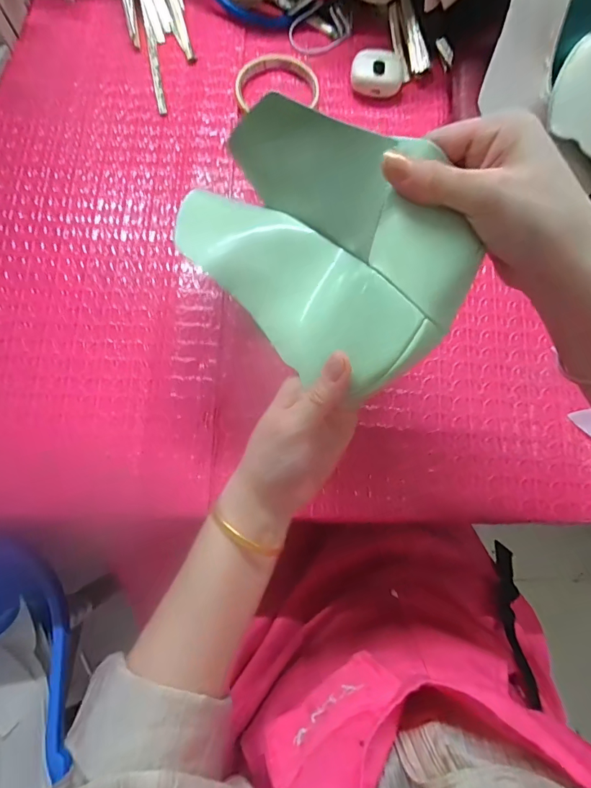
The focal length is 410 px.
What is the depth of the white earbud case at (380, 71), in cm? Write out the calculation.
Edges: (350, 73), (403, 73)
Physical size ≈ 5.5 cm
Size in pixels = 403 - 350 = 53 px
Distance = focal length × physical size / size in pixels = 410 × 5.5 / 53 = 42.5 cm
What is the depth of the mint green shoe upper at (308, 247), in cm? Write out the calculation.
Edges: (238, 122), (442, 340)
Physical size ≈ 16.8 cm
Size in pixels = √((442 - 238)² + (340 - 122)²) = 299 px
Distance = focal length × physical size / size in pixels = 410 × 16.8 / 299 = 23.0 cm
